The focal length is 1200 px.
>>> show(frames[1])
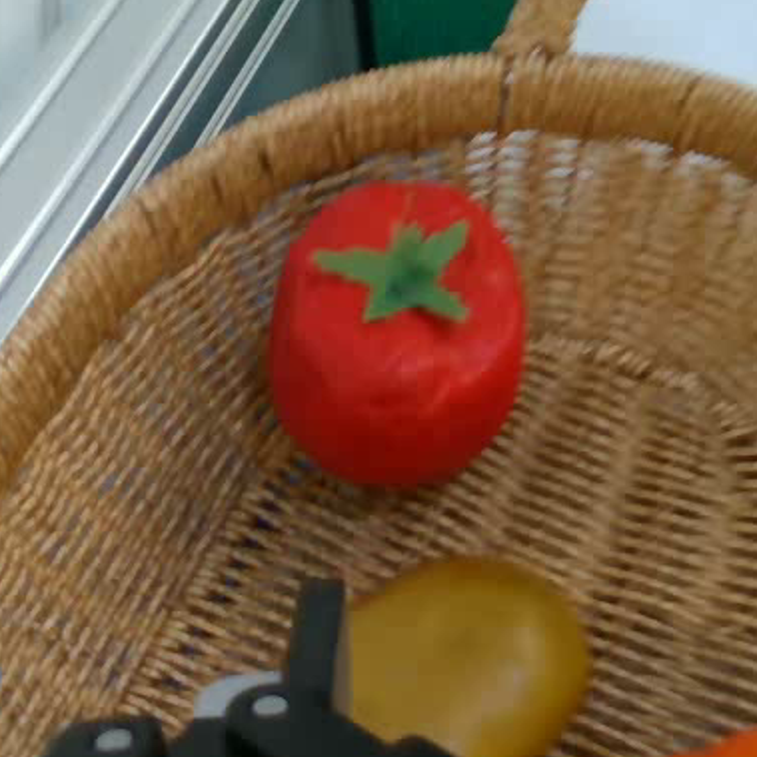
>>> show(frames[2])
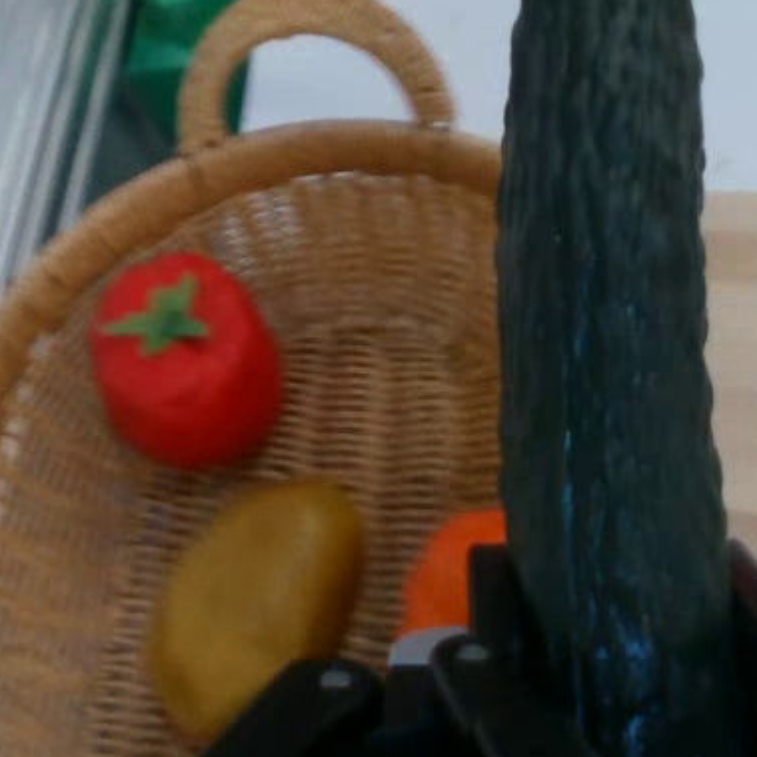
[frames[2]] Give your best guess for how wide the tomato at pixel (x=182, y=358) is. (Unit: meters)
around 0.062 meters
